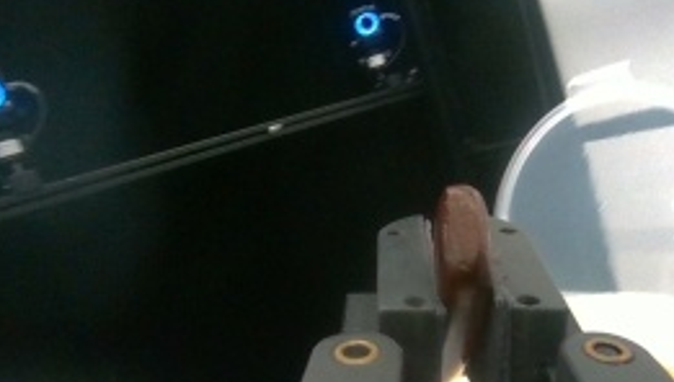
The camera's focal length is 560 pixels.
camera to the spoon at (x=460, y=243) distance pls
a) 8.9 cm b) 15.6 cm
a
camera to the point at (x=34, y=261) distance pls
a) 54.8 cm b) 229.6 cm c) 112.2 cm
c
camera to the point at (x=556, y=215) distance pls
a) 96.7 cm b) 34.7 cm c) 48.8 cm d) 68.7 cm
b
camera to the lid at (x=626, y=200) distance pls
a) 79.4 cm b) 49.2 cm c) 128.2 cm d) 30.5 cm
d
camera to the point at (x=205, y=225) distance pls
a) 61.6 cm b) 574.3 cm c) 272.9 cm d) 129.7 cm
d
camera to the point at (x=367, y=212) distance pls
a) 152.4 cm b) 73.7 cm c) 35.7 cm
a
